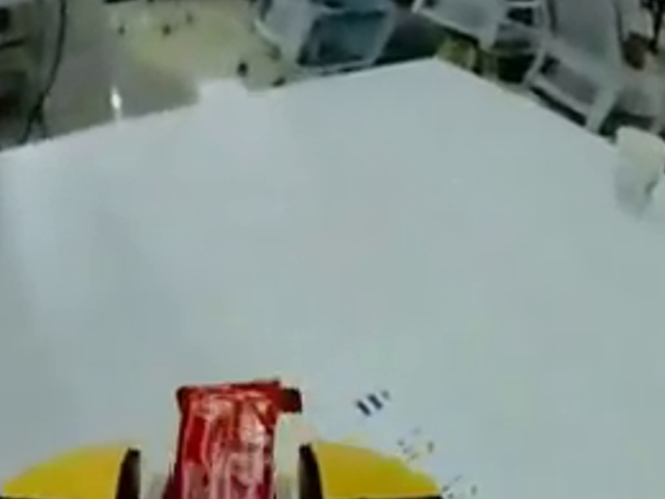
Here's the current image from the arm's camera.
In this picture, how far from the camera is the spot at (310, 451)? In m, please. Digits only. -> 0.102
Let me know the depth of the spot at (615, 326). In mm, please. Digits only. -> 274
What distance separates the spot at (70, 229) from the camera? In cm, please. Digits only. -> 31.7
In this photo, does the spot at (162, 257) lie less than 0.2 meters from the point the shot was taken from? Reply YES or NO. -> NO
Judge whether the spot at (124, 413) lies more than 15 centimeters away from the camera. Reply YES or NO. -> YES
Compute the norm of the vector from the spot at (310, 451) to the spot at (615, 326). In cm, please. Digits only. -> 23.8
